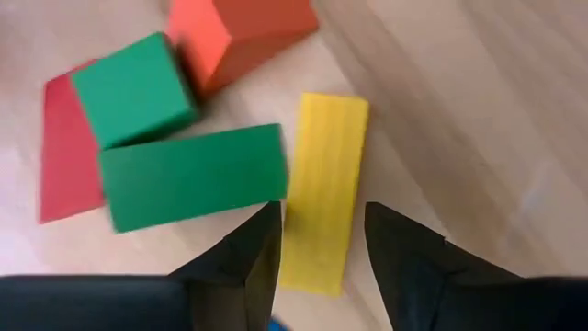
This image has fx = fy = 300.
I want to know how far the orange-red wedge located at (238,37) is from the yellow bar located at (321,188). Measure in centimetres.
Close to 6 cm.
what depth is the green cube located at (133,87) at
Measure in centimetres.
Approximately 10 cm.
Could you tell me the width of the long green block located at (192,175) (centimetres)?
I'd estimate 3 cm.
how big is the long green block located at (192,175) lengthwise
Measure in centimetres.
Probably 6 cm.
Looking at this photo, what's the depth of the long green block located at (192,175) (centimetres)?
About 11 cm from the camera.
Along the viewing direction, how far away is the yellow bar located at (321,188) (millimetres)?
I'd estimate 110 mm.
